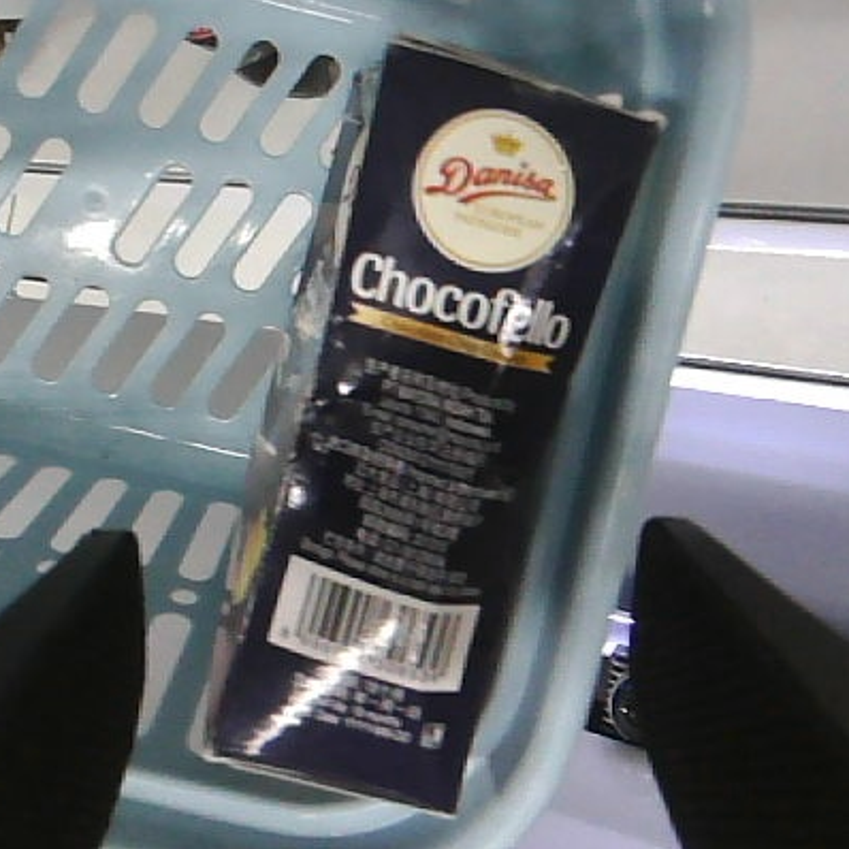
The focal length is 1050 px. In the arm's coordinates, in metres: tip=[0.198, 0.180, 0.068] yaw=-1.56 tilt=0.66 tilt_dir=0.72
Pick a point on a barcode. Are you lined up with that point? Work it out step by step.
Barcode: pixel (370, 626)
Spot straight below the gripper: (487, 578)
Offset right in the picture ≈ -0.017 m
Offset up in the picture ≈ -0.007 m
Picture right, in the arm's axes = (cos(yaw), sin(yaw)) = (cos(-1.56), sin(-1.56)) = (0.011, -1.000)
Picture up, in the arm's axes = (-sin(yaw), cos(yaw)) = (1.000, 0.011)
Move = offset right × picture right + offset up × picture up = -0.017 × (0.011, -1.000) + (-0.007) × (1.000, 0.011) = (-0.007, 0.017) m
Target = tip + move = (0.198, 0.180) + (-0.007, 0.017) = (0.191, 0.197) m
Distance to move = √((-0.007)² + 0.017²) = 0.018 m
Lined up (within 0.02 m)? 0.018 < 0.02, so yes
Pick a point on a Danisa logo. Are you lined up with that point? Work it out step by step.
Danisa logo: pixel (493, 182)
Spot straight below the gripper: (487, 578)
Offset right in the picture ≈ 0.008 m
Offset up in the picture ≈ 0.053 m
Picture right, in the arm's axes = (cos(yaw), sin(yaw)) = (cos(-1.56), sin(-1.56)) = (0.011, -1.000)
Picture up, in the arm's axes = (-sin(yaw), cos(yaw)) = (1.000, 0.011)
Move = offset right × picture right + offset up × picture up = 0.008 × (0.011, -1.000) + 0.053 × (1.000, 0.011) = (0.053, -0.007) m
Target = tip + move = (0.198, 0.180) + (0.053, -0.007) = (0.251, 0.173) m
Distance to move = √(0.053² + (-0.007)²) = 0.053 m
Lined up (within 0.02 m)? 0.053 ≥ 0.02, so no
